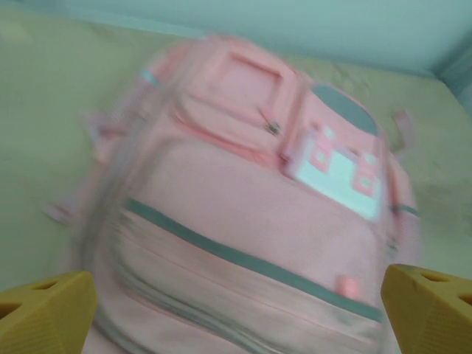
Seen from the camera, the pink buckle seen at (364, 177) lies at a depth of 31.0 cm.
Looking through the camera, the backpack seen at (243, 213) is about 24.5 cm away.
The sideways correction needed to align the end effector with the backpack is 0.4 cm right.
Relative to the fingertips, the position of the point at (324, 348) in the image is lower.
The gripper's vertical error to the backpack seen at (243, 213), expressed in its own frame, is 6.3 cm down.
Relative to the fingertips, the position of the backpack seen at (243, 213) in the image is higher.
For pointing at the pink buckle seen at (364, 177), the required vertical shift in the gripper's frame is down.
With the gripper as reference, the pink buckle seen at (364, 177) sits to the right.
